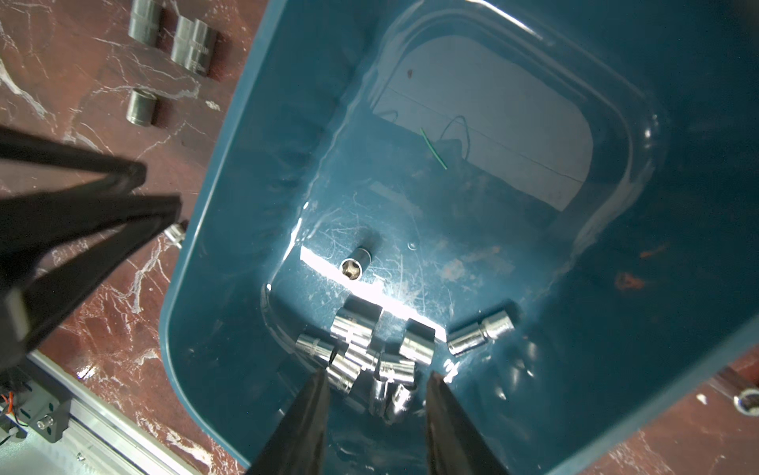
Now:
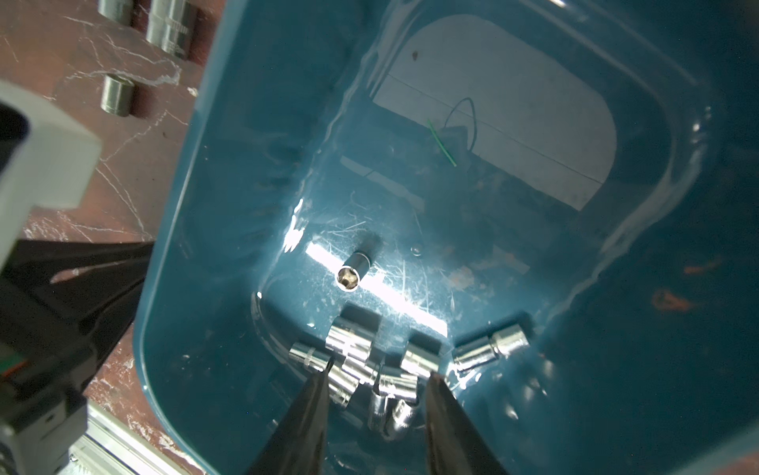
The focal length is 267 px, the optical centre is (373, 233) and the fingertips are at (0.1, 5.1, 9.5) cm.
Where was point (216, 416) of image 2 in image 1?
[229, 399]
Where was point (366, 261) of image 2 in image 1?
[367, 256]
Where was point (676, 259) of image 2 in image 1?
[634, 246]
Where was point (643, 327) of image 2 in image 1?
[607, 305]
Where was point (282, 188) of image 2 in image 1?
[291, 190]
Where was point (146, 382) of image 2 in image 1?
[168, 365]
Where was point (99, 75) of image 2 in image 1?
[124, 90]
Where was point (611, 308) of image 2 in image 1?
[583, 292]
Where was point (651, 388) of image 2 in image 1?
[612, 355]
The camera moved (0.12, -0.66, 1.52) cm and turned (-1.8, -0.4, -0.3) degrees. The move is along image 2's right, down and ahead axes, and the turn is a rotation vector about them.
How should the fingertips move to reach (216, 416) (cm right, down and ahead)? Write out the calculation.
Match in image 1: (229, 399)
Lens distortion: small
With the camera's turn undone = (229, 399) rotated by (1.8, 0.4, 0.3) degrees = (233, 386)
Parallax in y = 386 − 416 = -30 px
Pixels from centre = 386 − 233 = 153 px
Depth = (focal length × move down − pixels from centre × move ahead) / parallax = (267 × (-0.66) − 153 × 1.52) / (-30) = (-176.22 − 232.56) / (-30) = -408.78 / (-30) = 13.6 cm
Right of the camera ≈ -8.0 cm
Down from the camera ≈ 8.7 cm
From the fingertips = (right, down, depth) − fingertips = (-8.0, 8.7, 13.6) − (0.1, 5.1, 9.5) = (-8.1, 3.6, 4.1) cm
Between the fingers? no
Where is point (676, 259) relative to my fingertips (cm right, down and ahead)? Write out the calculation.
Match in image 1: (634, 246)
Lens distortion: small
With the camera's turn undone = (634, 246) rotated by (1.8, 0.4, 0.3) degrees = (637, 239)
Parallax in x = 637 − 676 = -39 px
Pixels from centre = 637 − 373 = 264 px
Depth = (focal length × move right − pixels from centre × move ahead) / parallax = (267 × 0.12 − 264 × 1.52) / (-39) = (32.04 − 401.28) / (-39) = -369.24 / (-39) = 9.5 cm
Right of the camera = (x − centre x) × depth / focal length = (676 − 373) × 9.5 / 267 = 10.8 cm
Down from the camera = (y − centre y) × depth / focal length = (259 − 233) × 9.5 / 267 = 0.9 cm
From the fingertips = (right, down, depth) − fingertips = (10.8, 0.9, 9.5) − (0.1, 5.1, 9.5) = (10.7, -4.2, 0.0) cm
Between the fingers? no
